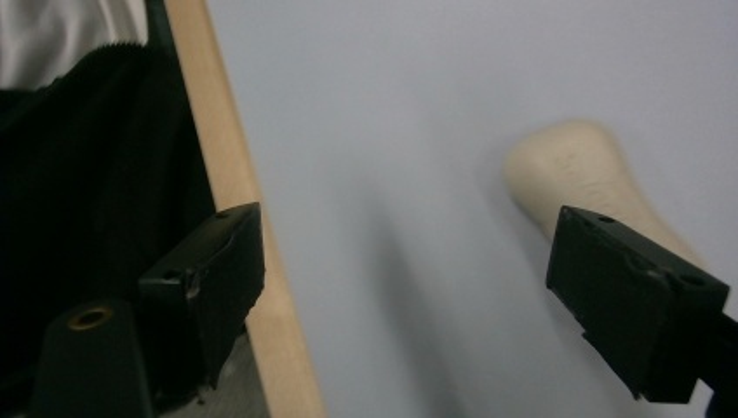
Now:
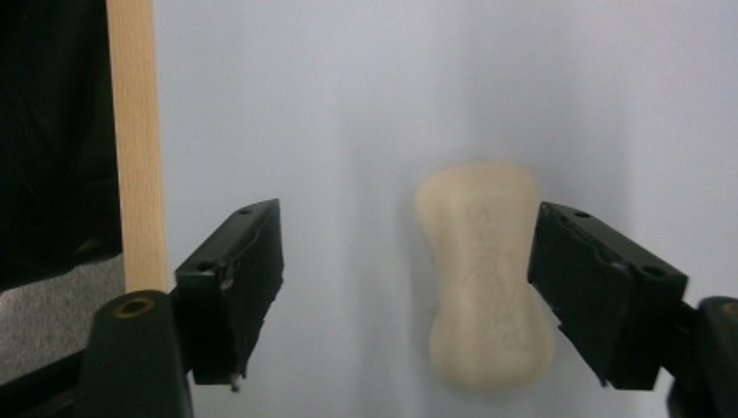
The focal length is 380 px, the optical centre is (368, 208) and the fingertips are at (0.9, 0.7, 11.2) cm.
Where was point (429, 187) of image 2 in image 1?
[512, 159]
